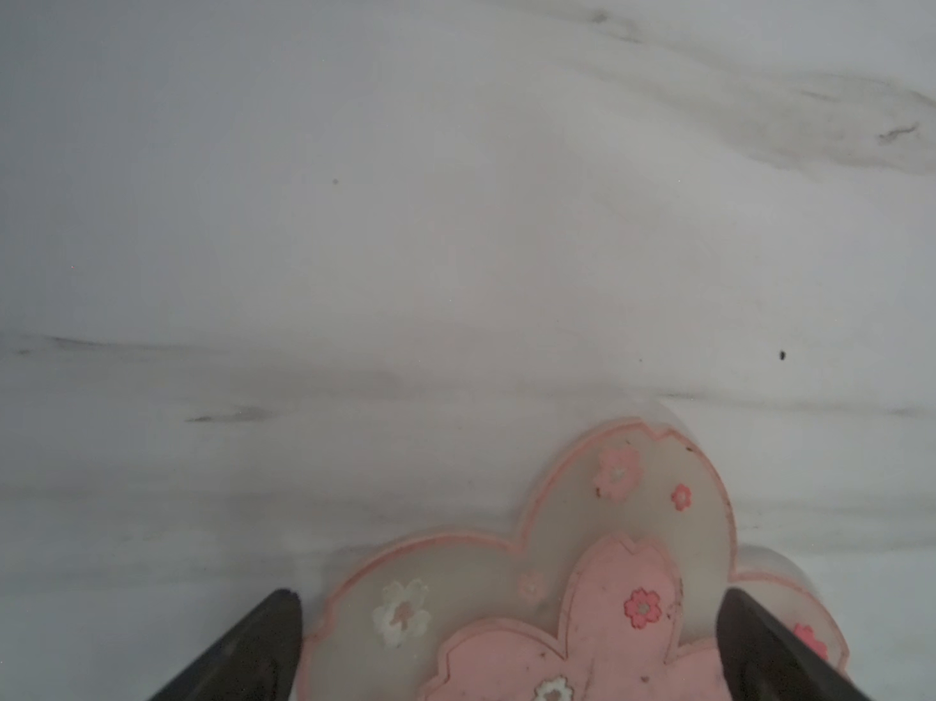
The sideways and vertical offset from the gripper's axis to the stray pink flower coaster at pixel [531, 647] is 0.2 inches right and 0.9 inches down.
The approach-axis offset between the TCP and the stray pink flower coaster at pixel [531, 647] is 0.4 inches.
